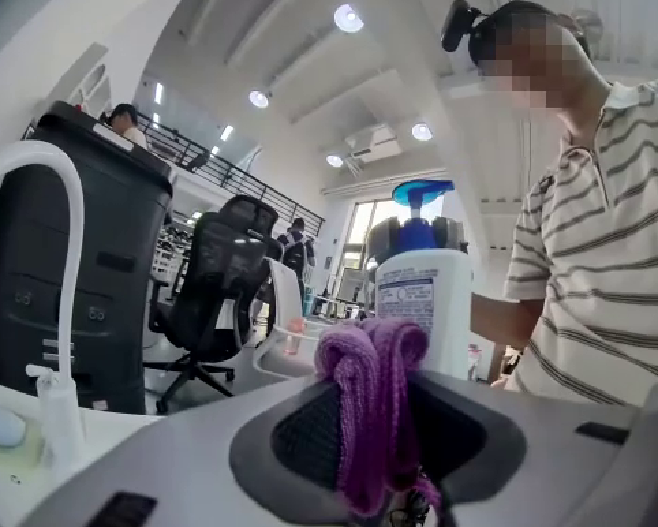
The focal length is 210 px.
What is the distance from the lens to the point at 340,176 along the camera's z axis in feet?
23.673

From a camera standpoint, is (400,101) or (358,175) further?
(358,175)

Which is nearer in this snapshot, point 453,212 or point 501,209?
point 501,209

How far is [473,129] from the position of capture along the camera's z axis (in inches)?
60.12

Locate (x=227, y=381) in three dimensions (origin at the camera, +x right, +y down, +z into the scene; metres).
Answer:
(-0.739, 0.810, 1.296)

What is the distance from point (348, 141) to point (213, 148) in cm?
377.4

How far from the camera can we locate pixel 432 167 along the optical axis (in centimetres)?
463.0

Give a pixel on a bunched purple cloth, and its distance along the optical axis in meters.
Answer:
[374, 395], 0.081 meters

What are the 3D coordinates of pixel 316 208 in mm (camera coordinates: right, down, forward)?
(-485, -1961, 7289)

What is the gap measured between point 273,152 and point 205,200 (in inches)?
95.24

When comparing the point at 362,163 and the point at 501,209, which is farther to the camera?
the point at 362,163

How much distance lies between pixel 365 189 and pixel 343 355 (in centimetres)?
676.4

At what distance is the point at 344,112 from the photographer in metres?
5.236

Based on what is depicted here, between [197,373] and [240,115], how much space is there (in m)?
6.250

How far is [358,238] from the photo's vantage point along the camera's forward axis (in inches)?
259.21

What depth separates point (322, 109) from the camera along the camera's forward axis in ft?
17.451

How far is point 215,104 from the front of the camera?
4.437 m

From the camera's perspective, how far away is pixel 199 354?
0.909 meters
